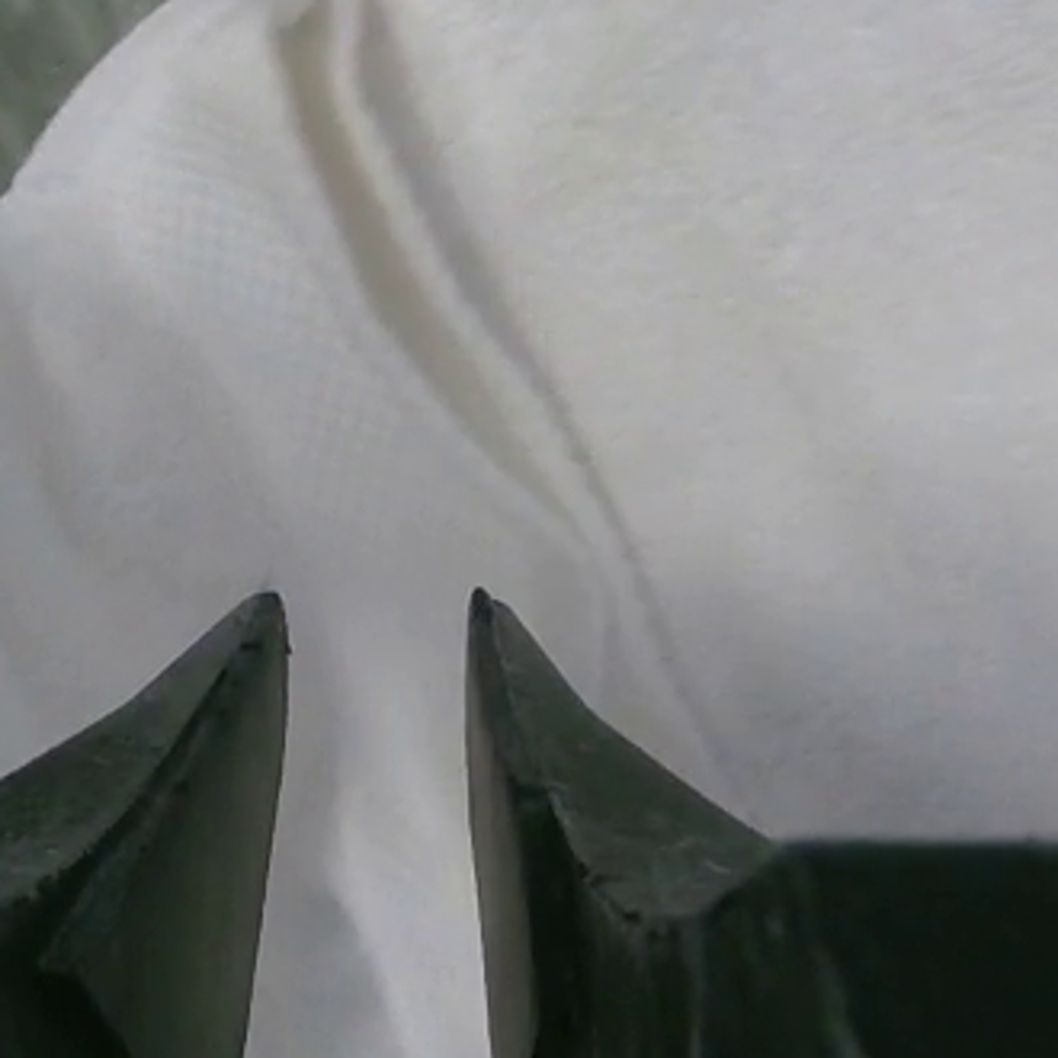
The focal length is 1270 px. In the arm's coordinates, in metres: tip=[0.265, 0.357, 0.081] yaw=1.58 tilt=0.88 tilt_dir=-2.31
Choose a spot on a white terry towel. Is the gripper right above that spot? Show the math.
White terry towel: pixel (787, 206)
Spot straight below the gripper: (653, 496)
Gap right in the image ≈ 0.018 m
Gap up in the image ≈ 0.045 m
Image right, in the arm's axes = (cos(yaw), sin(yaw)) = (cos(1.58), sin(1.58)) = (-0.009, 1.000)
Image up, in the arm's axes = (-sin(yaw), cos(yaw)) = (-1.000, -0.009)
Move = gap right · image right + gap up · image up = 0.018 · (-0.009, 1.000) + 0.045 · (-1.000, -0.009) = (-0.045, 0.018) m
Goal = tip + move = (0.265, 0.357) + (-0.045, 0.018) = (0.220, 0.375) m
Distance to move = √((-0.045)² + 0.018²) = 0.048 m
Lined up (within 0.02 m)? 0.048 ≥ 0.02, so no
